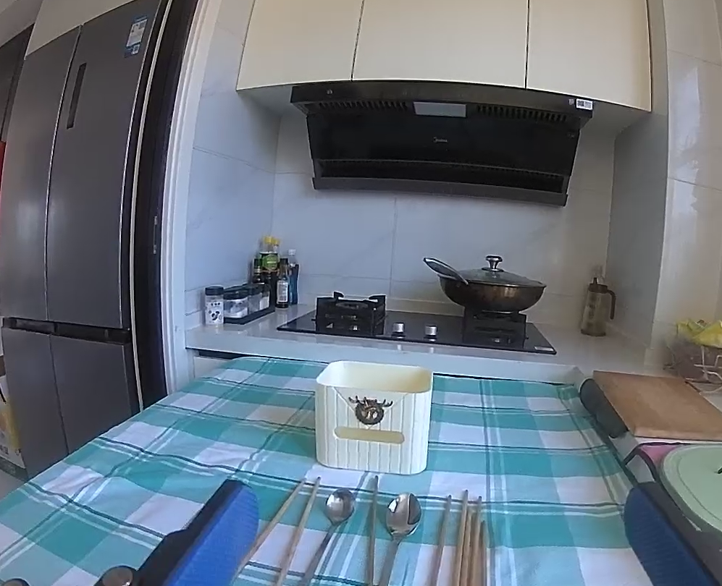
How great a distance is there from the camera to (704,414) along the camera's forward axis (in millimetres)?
563

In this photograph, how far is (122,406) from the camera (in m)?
1.186

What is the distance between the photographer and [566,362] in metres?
0.965

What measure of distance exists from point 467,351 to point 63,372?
1307mm

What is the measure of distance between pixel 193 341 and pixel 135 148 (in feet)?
1.862

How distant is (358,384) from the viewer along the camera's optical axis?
69.5 centimetres

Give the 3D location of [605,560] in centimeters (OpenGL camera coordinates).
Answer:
(25.5, -28.6, -36.1)

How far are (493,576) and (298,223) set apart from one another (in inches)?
57.39

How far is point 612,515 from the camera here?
441 millimetres

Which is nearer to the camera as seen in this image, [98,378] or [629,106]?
[629,106]

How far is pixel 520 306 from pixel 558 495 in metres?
0.740

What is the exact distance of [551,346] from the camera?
1.107 m

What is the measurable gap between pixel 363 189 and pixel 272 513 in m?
1.231

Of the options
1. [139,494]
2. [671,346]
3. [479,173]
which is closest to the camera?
[139,494]

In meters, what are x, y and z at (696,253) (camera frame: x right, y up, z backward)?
(0.856, 0.133, -0.916)

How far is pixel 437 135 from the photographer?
1.349m

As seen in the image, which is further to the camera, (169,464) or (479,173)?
(479,173)

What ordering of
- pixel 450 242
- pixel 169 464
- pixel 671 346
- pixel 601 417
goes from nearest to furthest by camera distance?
1. pixel 169 464
2. pixel 601 417
3. pixel 671 346
4. pixel 450 242

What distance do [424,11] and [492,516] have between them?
50.99 inches

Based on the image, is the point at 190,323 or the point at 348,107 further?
the point at 348,107

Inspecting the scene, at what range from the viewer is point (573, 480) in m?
0.539

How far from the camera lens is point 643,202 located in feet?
3.575

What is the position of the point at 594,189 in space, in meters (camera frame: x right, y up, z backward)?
(0.816, 0.398, -1.410)
